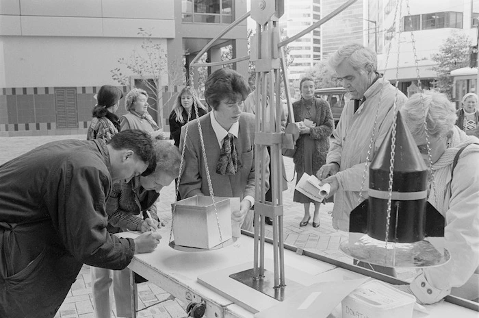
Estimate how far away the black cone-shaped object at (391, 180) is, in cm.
105.7
